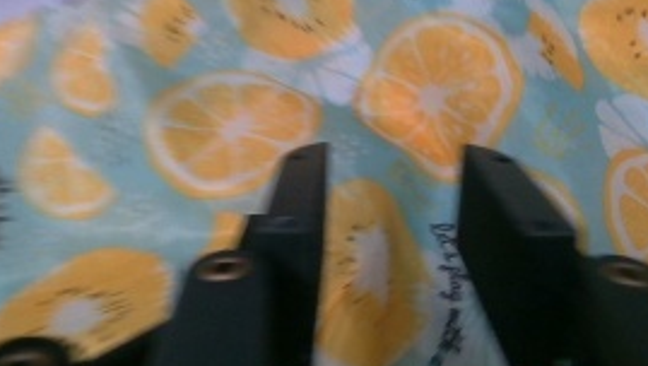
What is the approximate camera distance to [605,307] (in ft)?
0.198

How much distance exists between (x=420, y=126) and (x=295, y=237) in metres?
0.087

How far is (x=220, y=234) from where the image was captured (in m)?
0.131

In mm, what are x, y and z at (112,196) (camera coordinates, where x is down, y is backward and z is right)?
(4, -152, -60)

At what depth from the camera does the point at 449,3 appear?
0.542 feet

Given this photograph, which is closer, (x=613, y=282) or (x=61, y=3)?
(x=613, y=282)

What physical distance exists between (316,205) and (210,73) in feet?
0.323

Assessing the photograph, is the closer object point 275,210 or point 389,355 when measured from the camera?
point 275,210

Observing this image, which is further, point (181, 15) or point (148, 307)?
point (181, 15)

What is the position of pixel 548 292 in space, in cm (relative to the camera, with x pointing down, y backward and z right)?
(1.5, -7.0, 3.0)

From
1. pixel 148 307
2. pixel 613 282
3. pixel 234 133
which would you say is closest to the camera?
pixel 613 282

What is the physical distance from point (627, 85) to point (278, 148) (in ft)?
0.338

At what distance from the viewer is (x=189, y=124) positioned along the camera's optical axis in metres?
0.158

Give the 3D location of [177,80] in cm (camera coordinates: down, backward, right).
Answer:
(-3.2, -16.3, -4.6)

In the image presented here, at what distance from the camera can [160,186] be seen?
15.1cm

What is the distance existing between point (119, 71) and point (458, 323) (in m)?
0.123

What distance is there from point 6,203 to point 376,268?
0.106 m

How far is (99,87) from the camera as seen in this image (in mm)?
162

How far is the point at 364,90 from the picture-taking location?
16.0 centimetres

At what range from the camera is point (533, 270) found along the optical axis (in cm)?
7.0

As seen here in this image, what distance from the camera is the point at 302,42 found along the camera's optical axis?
16.9 centimetres

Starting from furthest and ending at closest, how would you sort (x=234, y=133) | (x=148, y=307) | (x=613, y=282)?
1. (x=234, y=133)
2. (x=148, y=307)
3. (x=613, y=282)

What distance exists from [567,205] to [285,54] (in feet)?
0.312
